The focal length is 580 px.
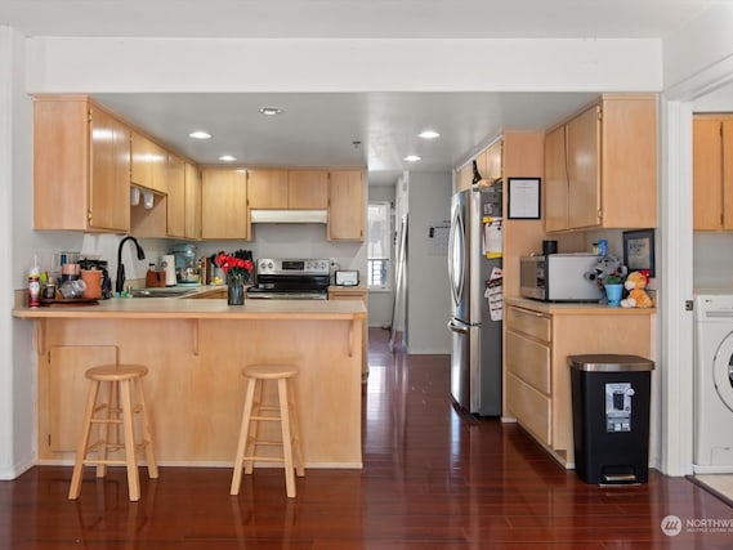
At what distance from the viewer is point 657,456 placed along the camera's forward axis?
3.30 meters

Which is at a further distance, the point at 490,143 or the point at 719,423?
the point at 490,143

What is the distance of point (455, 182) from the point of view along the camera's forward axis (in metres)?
6.13

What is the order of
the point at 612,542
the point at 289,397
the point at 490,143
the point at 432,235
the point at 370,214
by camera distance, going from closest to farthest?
the point at 612,542
the point at 289,397
the point at 490,143
the point at 432,235
the point at 370,214

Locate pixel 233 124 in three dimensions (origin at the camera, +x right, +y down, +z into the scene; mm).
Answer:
(-926, -1051, 4007)

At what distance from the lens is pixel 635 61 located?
10.8 feet

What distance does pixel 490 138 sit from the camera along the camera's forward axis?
4.51m

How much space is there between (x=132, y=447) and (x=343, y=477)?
3.61ft

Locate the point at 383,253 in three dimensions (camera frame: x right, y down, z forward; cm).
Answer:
(27, -36, 956)

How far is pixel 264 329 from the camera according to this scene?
129 inches

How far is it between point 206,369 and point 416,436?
4.88 ft

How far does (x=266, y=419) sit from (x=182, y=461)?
75cm

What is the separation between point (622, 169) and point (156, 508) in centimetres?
303

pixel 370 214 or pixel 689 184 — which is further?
pixel 370 214

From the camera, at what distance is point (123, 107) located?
11.5ft

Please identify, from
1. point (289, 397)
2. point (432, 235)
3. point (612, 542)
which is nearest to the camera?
point (612, 542)

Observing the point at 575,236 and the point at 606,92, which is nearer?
the point at 606,92

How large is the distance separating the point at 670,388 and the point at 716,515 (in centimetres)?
71

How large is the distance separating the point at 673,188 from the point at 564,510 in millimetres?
1792

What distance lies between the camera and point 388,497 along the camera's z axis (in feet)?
9.35

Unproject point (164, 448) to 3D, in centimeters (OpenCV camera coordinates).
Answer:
(-115, 99, 326)

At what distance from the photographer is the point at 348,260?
21.0ft

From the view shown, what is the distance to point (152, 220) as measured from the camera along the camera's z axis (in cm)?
489
